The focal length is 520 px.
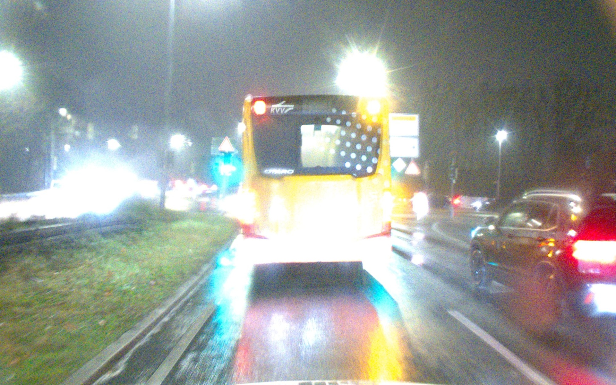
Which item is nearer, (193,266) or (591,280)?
(591,280)

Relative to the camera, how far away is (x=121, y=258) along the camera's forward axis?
916cm

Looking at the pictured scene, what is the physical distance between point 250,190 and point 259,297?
1.58 m

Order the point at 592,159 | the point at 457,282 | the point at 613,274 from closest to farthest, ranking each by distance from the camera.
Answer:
the point at 613,274
the point at 457,282
the point at 592,159

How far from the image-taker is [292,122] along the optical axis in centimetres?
807

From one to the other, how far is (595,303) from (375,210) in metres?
3.49

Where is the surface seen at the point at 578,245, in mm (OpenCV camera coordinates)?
(2878, 579, 5612)

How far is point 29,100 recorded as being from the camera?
127 feet

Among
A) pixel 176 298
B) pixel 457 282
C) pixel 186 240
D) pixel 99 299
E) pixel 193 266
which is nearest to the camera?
pixel 99 299

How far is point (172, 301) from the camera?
675 cm

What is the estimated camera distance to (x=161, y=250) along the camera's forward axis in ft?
36.5

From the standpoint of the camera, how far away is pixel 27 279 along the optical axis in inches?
269

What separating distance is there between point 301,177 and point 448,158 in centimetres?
2381

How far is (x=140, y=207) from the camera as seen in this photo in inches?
535

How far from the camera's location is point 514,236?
20.5 feet

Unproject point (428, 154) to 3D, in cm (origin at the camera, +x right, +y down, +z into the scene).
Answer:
(684, -196, 3078)

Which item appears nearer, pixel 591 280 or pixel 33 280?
pixel 591 280

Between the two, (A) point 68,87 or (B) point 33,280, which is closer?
(B) point 33,280

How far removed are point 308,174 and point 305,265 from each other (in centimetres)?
136

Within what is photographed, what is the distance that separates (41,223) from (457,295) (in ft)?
21.1

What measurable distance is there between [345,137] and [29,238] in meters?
4.94

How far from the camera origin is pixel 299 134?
8097mm

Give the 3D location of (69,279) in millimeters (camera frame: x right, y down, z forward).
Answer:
(-3344, 1182, 7124)
